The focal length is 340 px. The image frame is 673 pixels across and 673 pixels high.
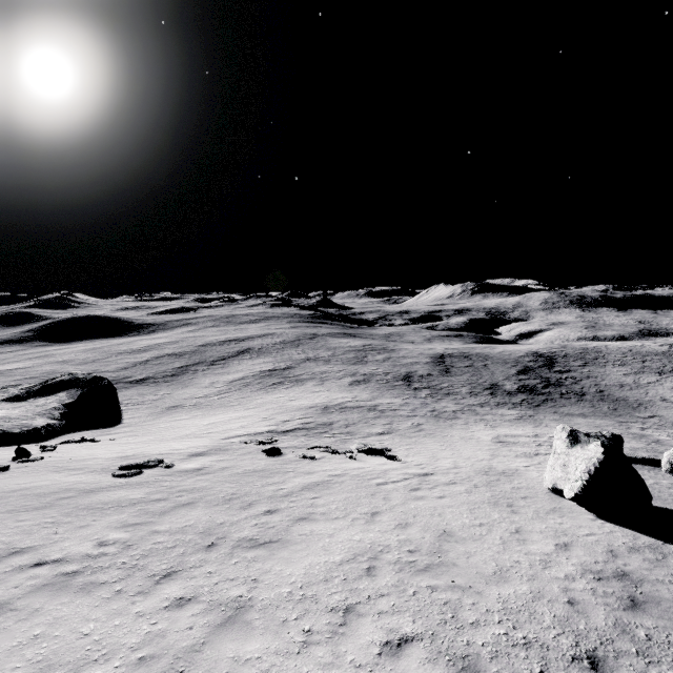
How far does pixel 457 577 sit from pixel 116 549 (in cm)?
829

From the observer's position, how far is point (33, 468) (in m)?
15.3

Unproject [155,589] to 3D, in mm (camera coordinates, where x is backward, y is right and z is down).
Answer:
(-7031, -3790, 5284)

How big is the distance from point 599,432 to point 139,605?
981 inches

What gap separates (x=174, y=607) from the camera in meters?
6.52

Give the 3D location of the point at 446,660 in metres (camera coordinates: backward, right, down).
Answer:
(-5.50, 1.79, 5.30)

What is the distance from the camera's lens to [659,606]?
685 centimetres

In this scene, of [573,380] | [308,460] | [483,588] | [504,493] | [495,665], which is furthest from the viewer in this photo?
[573,380]

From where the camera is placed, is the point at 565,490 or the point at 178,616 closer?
the point at 178,616

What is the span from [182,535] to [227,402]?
34.2 metres

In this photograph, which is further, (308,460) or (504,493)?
(308,460)

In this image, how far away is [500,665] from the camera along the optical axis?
17.8 feet

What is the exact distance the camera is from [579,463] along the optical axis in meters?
11.2

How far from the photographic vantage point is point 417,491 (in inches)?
491

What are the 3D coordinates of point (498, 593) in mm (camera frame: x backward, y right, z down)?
(-7059, 3408, 5393)

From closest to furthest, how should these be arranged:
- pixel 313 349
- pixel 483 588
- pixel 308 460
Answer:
pixel 483 588 → pixel 308 460 → pixel 313 349

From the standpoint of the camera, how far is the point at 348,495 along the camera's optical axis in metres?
12.1

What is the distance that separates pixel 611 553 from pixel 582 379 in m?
50.4

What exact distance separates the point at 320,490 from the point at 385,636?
682 centimetres

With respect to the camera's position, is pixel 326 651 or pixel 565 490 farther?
pixel 565 490

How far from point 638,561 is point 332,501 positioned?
827 cm

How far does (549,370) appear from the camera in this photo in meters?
54.0

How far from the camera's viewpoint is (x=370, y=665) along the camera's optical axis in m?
5.39
